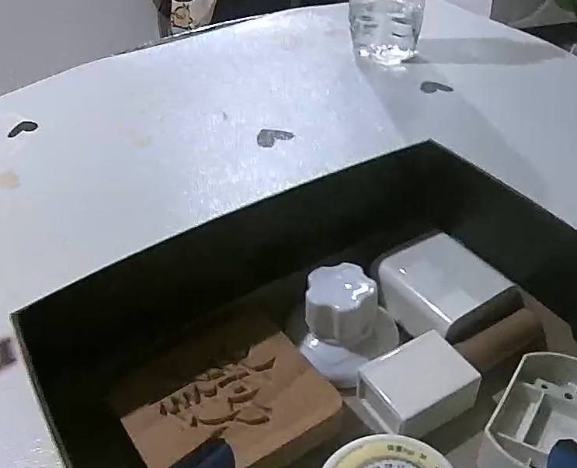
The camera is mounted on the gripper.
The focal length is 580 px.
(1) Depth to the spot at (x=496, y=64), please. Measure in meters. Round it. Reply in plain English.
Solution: It's roughly 0.51 metres from the lens.
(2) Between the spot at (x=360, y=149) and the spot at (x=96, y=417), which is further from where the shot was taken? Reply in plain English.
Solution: The more distant is the spot at (x=360, y=149).
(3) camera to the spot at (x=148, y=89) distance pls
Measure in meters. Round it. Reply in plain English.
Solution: 0.48 metres, roughly.
